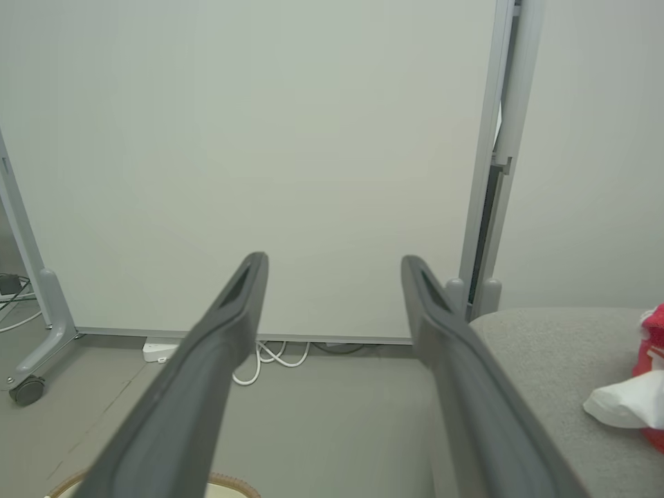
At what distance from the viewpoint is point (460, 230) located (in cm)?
69.5

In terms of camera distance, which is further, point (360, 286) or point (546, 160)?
point (360, 286)

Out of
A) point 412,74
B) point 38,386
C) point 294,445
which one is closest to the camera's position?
point 412,74

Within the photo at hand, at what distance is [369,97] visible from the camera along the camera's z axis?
23.85 inches

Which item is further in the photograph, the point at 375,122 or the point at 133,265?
the point at 133,265

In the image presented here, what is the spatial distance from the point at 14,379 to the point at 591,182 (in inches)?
50.03

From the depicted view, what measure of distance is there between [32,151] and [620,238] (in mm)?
1240

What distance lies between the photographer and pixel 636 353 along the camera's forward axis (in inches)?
13.09

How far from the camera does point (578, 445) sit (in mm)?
258

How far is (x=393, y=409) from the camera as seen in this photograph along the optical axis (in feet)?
2.371

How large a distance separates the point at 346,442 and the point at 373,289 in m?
0.313

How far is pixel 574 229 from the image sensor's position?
2.215 ft

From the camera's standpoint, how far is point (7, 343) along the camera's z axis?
0.930 m

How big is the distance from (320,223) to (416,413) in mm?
451

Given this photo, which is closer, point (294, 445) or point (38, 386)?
point (294, 445)

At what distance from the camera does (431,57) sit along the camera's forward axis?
1.874ft

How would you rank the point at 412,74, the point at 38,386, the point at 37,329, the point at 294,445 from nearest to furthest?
1. the point at 412,74
2. the point at 294,445
3. the point at 38,386
4. the point at 37,329

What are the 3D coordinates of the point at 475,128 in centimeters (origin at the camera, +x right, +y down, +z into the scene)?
(26.4, -22.3, 61.3)

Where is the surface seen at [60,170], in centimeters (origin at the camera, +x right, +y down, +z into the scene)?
(-57.4, -16.6, 70.3)

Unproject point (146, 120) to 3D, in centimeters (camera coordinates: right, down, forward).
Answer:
(-36.0, -24.9, 65.0)

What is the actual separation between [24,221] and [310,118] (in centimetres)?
70.7

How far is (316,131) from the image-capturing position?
637 mm

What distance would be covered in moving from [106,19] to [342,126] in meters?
0.463
